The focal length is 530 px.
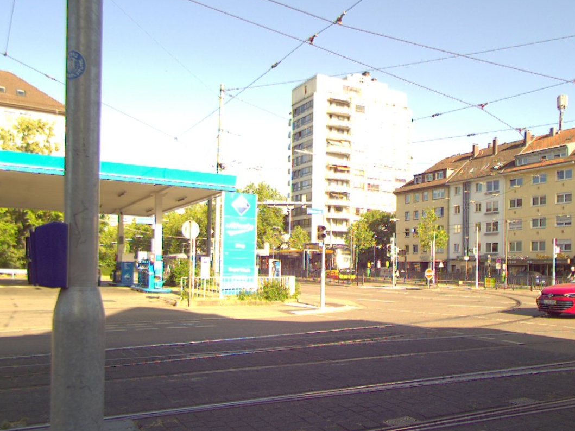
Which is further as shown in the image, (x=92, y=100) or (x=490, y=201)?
(x=490, y=201)

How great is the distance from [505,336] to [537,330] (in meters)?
1.70

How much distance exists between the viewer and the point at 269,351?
26.2 ft

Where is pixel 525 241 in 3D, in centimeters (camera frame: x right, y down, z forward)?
(3090, 328, 6800)

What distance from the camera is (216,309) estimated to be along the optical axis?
52.9 ft

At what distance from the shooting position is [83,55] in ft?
5.48

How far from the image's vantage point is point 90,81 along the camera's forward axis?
177cm

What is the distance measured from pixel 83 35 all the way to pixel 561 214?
2797 inches

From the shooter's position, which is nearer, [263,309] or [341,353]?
[341,353]

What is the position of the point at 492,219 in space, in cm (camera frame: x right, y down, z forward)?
(2959, 63, 7602)

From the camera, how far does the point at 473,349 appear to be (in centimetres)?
827

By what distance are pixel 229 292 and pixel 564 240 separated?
57455 millimetres

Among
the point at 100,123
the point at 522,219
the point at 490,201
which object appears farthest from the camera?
the point at 490,201

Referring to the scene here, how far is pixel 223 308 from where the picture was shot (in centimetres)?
1654

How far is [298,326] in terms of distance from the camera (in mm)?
11420

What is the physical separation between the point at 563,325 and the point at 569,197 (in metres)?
58.1

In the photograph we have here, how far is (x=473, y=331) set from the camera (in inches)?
423

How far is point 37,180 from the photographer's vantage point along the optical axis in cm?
2463

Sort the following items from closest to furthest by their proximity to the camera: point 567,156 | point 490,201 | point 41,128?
point 41,128
point 567,156
point 490,201

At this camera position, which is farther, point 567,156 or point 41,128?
point 567,156

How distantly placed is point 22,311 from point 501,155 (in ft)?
237

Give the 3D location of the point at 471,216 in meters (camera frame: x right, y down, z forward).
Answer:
(26.67, 0.13, 76.52)

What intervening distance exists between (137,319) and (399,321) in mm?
6574
